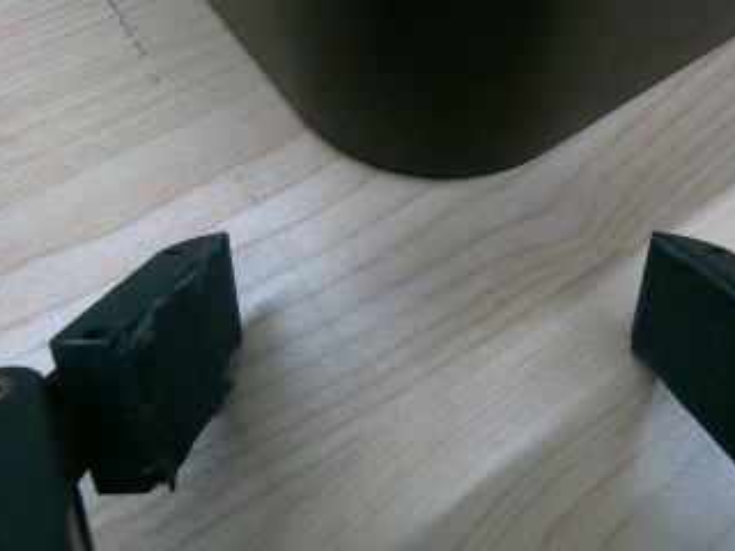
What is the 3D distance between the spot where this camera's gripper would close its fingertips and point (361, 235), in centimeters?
2.2

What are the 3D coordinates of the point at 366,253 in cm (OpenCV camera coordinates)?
(0.0, -0.5, 11.0)

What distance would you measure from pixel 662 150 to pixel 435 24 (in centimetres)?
7.6

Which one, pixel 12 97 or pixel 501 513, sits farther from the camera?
pixel 12 97

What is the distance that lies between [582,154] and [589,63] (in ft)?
0.094

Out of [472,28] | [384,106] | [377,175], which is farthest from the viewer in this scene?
[377,175]

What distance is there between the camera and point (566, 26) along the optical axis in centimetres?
7.9

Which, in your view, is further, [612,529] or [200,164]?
[200,164]

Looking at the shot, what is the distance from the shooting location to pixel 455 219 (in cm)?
11.3

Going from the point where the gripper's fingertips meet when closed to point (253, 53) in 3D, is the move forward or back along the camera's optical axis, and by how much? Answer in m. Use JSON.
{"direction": "forward", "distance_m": 0.022}

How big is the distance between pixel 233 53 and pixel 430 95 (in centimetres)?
7.1

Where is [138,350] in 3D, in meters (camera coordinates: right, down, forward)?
(-0.029, 0.009, 0.065)

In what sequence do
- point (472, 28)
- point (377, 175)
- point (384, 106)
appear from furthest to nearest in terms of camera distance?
point (377, 175) → point (384, 106) → point (472, 28)

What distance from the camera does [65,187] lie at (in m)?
0.122

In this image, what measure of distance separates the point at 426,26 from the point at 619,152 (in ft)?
0.221

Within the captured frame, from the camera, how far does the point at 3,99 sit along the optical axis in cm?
13.4

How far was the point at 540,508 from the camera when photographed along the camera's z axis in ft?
0.288

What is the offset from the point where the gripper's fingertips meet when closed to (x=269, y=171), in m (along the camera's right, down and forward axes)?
(-0.041, -0.027, 0.010)

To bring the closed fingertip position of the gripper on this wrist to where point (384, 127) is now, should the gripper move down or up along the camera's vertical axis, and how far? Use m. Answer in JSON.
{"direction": "up", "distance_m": 0.033}

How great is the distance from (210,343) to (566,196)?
8.4 centimetres

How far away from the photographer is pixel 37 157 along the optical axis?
0.412 ft

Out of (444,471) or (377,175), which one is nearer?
(444,471)

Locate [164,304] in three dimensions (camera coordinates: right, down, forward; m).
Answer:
(-0.028, 0.004, 0.071)

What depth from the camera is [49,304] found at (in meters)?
0.109

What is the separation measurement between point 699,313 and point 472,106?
53 millimetres

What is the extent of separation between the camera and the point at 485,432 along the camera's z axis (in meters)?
0.094

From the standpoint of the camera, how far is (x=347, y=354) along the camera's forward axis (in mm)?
102
